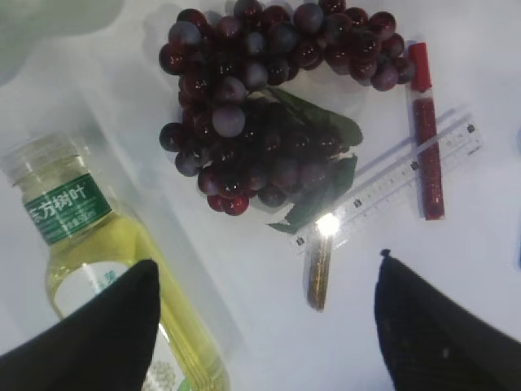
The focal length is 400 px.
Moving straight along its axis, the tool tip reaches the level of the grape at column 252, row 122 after 13.1cm.
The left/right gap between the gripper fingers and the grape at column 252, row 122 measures 0.8cm to the left.
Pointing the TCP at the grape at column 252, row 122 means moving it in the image up.
